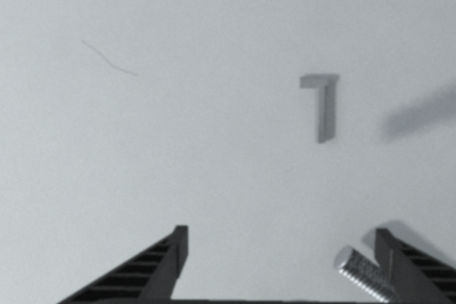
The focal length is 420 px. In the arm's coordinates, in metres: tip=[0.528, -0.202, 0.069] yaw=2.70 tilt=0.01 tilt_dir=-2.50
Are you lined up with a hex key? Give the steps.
Hex key: pixel (318, 105)
Where the gripper would land: (274, 193)
Error right in the image ≈ 0.023 m
Error up in the image ≈ 0.053 m
Image right, in the arm's axes = (cos(yaw), sin(yaw)) = (cos(2.70), sin(2.70)) = (-0.904, 0.427)
Image up, in the arm's axes = (-sin(yaw), cos(yaw)) = (-0.427, -0.904)
Move = error right × image right + error up × image up = 0.023 × (-0.904, 0.427) + 0.053 × (-0.427, -0.904) = (-0.043, -0.038) m
New position = tip + move = (0.528, -0.202) + (-0.043, -0.038) = (0.485, -0.240) m
Length of the move = √((-0.043)² + (-0.038)²) = 0.057 m
Lined up (within 0.02 m)? 0.057 ≥ 0.02, so no
